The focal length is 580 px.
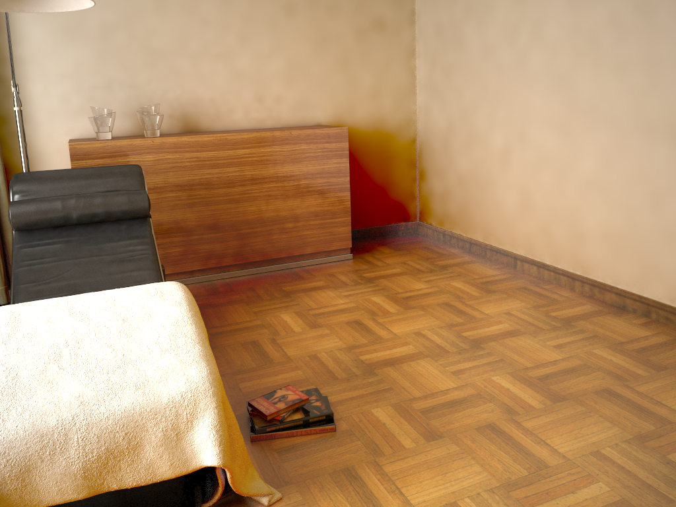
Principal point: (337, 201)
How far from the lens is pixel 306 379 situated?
2296 millimetres

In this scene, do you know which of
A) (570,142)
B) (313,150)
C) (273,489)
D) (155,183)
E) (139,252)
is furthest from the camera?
(313,150)

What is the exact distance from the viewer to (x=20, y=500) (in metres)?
1.32

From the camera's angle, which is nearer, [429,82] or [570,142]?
[570,142]

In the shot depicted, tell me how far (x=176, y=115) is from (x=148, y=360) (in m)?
2.51

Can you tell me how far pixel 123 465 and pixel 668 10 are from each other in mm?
2691

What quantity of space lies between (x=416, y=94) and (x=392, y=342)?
241 centimetres

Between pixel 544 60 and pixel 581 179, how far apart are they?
27.4 inches

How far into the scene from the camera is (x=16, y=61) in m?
3.40

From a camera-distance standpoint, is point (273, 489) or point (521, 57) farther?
point (521, 57)

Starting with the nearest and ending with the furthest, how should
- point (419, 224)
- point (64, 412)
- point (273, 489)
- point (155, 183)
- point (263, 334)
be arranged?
point (64, 412) < point (273, 489) < point (263, 334) < point (155, 183) < point (419, 224)

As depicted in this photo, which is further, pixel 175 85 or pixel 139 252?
pixel 175 85

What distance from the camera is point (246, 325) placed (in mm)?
2874

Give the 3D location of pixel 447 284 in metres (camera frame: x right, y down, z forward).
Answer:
(0.63, 0.48, 3.38)

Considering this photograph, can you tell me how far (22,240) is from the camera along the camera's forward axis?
8.17 feet

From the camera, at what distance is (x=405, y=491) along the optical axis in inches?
64.0

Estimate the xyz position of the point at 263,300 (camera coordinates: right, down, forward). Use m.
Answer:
(-0.41, 0.55, 3.23)

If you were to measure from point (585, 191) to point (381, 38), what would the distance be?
1.95 m

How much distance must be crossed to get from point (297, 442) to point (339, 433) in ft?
0.47

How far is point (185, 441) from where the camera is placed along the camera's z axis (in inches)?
57.1

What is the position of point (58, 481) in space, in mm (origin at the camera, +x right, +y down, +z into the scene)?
(-642, 644, 1338)

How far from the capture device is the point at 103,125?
3320mm

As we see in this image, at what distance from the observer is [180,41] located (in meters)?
3.74
